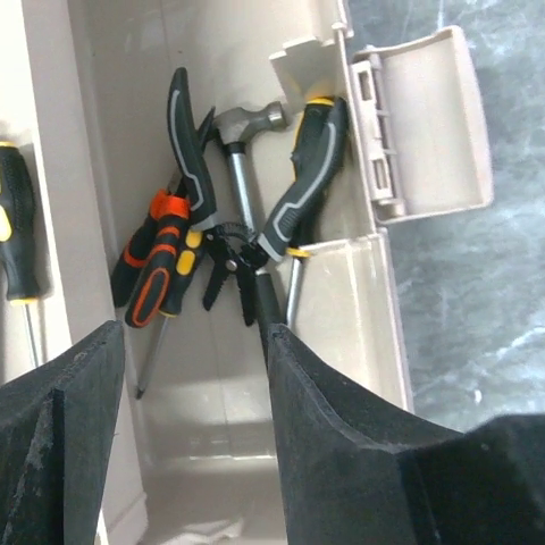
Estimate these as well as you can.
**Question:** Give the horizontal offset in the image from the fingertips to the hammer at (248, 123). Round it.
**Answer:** 3 cm to the right to line up with the hammer at (248, 123).

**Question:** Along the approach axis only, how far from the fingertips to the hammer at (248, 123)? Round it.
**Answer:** Roughly 22 cm ahead of the tips.

